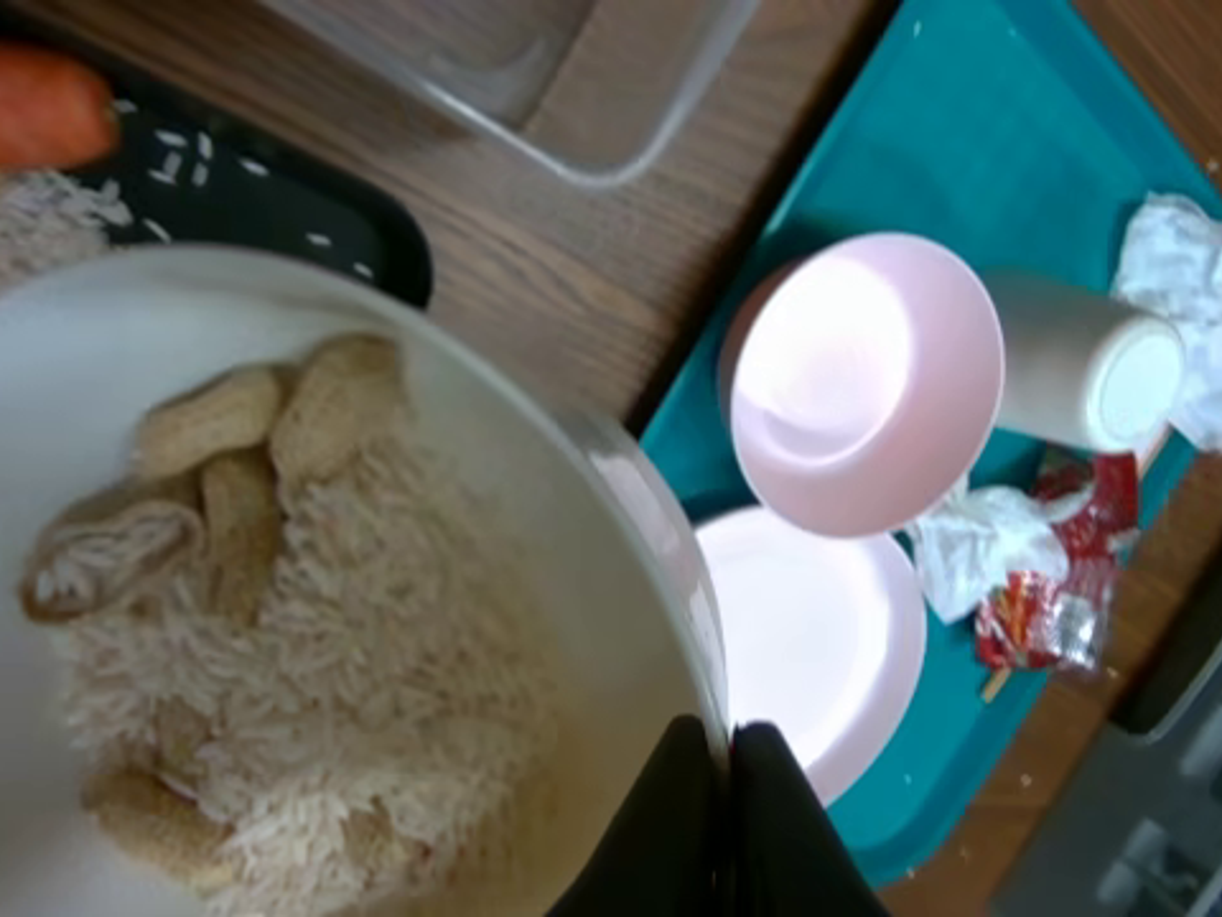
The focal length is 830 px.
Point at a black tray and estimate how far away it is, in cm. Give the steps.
Pixel: (253, 194)
Opposite edges: (122, 242), (193, 98)
Apparent size = √((193 - 122)² + (242 - 98)²) = 161 px
True size ≈ 4.7 cm
Distance from the camera = focal length × true size / apparent size = 830 × 4.7 / 161 = 24.2 cm
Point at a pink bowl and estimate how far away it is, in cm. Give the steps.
Pixel: (864, 342)
Opposite edges: (728, 424), (1000, 348)
Apparent size = √((1000 - 728)² + (424 - 348)²) = 282 px
True size ≈ 11.2 cm
Distance from the camera = focal length × true size / apparent size = 830 × 11.2 / 282 = 33.0 cm
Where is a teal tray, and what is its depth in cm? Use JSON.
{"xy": [1001, 149], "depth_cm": 35.9}
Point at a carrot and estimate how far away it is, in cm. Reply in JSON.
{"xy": [11, 110], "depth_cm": 20.1}
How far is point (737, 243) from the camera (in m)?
0.327
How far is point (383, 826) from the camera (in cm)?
13.8
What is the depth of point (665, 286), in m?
0.320
